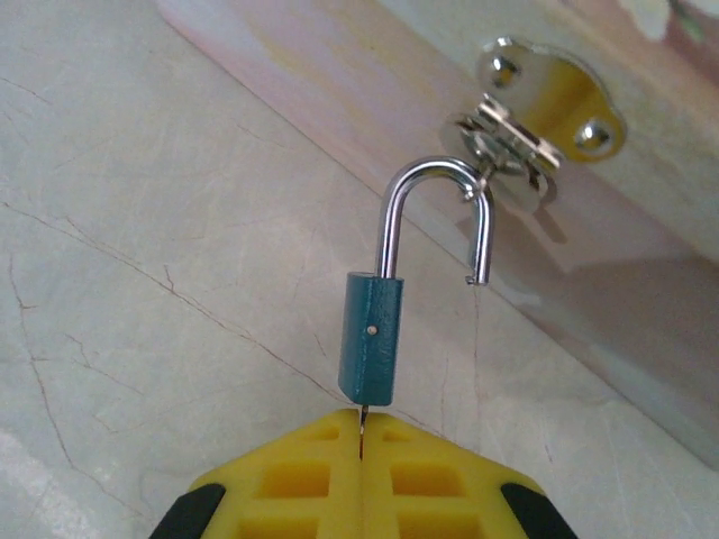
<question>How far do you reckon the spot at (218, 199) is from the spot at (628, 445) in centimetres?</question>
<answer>14.2cm</answer>
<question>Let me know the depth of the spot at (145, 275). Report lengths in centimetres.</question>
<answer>12.5cm</answer>
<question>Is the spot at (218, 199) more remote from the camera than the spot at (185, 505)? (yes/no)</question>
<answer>yes</answer>
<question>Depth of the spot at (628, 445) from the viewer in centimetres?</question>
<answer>12.9cm</answer>
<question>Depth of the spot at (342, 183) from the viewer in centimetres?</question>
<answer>13.7cm</answer>
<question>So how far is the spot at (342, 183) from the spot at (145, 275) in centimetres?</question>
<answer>6.4cm</answer>
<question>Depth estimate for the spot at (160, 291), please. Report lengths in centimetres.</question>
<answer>12.4cm</answer>
